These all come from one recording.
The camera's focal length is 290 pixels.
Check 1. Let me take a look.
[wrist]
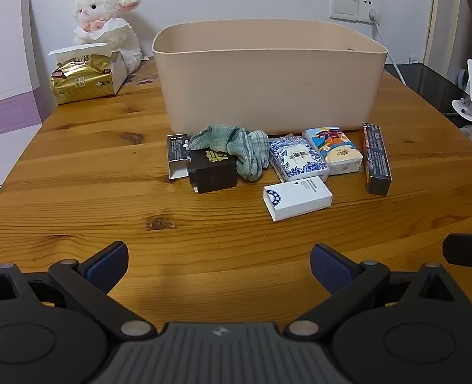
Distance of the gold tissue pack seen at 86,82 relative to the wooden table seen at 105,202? 30.6 cm
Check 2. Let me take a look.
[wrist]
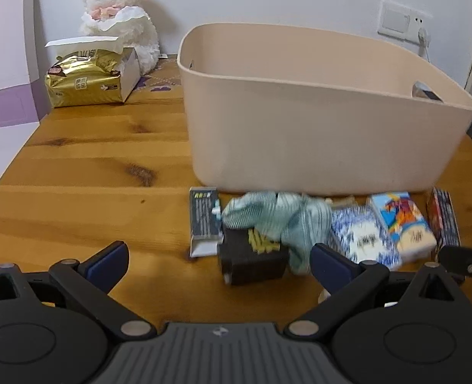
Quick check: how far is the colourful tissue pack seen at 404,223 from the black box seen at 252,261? 14.4 cm
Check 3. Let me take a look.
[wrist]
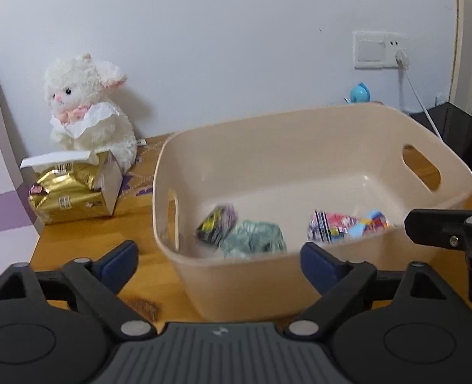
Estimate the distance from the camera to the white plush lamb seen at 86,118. 40.8 cm
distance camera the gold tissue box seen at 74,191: 37.6 cm
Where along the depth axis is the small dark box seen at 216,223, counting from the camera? 33.5 cm
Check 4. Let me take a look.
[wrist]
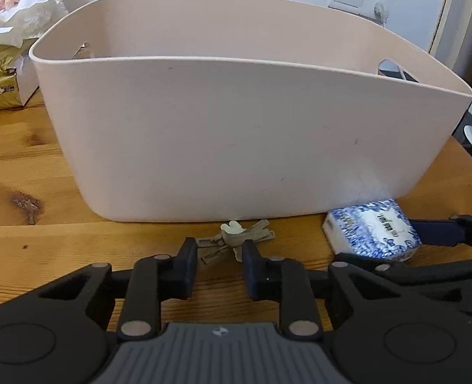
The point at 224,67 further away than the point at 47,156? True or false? false
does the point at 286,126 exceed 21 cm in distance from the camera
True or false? false
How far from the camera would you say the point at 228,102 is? 10.7 cm
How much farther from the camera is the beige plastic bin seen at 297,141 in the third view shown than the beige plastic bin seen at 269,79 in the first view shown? 7.0 cm
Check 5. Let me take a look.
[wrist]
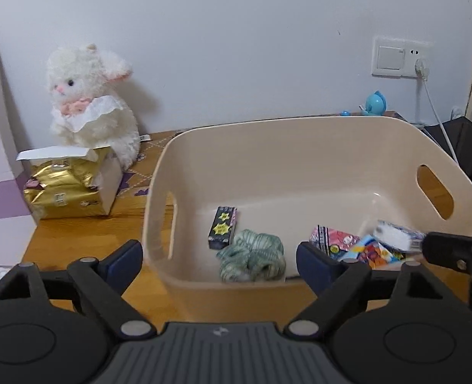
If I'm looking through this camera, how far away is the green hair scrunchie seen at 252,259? 27.7 cm
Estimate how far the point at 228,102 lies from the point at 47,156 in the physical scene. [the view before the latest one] 20.3 cm
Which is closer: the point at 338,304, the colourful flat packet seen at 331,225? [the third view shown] the point at 338,304
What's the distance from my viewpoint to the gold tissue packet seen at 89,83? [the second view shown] 36.4 cm
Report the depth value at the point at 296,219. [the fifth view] 35.7 cm
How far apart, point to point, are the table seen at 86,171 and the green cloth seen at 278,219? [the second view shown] 22.2 cm
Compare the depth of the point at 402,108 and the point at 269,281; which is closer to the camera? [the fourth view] the point at 269,281
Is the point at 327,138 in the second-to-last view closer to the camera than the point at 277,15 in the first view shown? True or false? true
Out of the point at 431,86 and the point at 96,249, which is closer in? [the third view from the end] the point at 96,249
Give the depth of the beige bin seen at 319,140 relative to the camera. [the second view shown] 21.0 cm
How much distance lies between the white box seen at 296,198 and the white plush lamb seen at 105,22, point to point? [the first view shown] 54.1 cm
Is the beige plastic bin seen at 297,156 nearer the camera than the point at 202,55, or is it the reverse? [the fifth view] the beige plastic bin seen at 297,156
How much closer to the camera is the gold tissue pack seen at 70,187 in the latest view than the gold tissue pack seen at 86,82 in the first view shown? 8.8 cm
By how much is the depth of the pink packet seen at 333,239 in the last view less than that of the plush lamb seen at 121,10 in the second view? 9.0 cm
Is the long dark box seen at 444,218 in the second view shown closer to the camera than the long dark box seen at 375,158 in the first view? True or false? true
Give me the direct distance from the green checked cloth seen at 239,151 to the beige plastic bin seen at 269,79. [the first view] 9.3 cm
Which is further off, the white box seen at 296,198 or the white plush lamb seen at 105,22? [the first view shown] the white plush lamb
